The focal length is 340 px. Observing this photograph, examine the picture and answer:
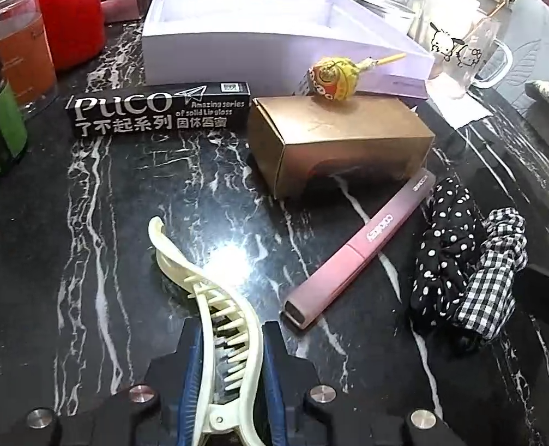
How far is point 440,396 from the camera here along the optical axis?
0.120 m

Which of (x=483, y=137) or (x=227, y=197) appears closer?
(x=227, y=197)

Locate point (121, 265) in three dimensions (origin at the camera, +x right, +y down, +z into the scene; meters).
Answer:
(-0.068, 0.019, 0.138)

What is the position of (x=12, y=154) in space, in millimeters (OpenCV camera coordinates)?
(-163, -47, 161)

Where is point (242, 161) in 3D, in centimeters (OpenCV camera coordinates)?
(-1.8, -3.6, 19.2)

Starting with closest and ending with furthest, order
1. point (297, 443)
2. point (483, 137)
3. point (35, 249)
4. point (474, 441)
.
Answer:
point (297, 443), point (474, 441), point (35, 249), point (483, 137)

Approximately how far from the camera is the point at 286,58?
207 millimetres

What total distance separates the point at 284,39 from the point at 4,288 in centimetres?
21.7

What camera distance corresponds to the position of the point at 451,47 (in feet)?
0.843

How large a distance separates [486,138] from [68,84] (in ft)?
1.285

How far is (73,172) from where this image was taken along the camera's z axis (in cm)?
17.0

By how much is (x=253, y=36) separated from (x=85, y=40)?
0.607 ft

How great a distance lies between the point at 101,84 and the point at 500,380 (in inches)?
13.50

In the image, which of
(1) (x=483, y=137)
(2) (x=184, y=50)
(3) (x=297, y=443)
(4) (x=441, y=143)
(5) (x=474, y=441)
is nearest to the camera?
(3) (x=297, y=443)

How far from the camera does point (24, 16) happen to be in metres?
0.152

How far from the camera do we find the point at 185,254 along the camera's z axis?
0.482ft

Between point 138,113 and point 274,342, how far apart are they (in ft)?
0.524

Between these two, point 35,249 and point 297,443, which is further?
point 35,249

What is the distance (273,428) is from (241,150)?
0.158m

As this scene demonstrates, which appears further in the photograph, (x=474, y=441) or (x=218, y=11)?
(x=218, y=11)

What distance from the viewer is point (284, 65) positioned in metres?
0.210

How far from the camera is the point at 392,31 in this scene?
27.0 centimetres

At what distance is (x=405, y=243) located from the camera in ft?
0.561
